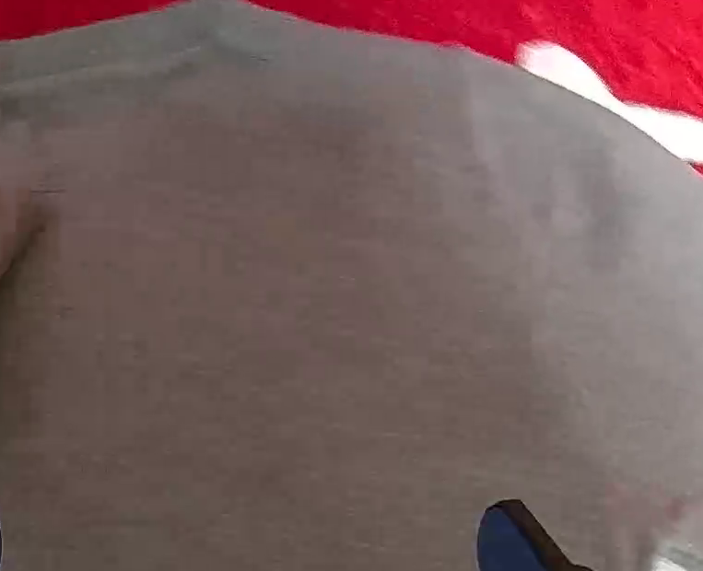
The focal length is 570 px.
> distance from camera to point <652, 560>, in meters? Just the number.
0.175
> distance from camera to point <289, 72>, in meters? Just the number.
0.224
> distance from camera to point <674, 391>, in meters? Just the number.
0.198
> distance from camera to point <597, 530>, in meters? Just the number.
0.180
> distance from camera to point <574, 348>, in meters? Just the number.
0.206
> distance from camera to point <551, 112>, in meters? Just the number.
0.236
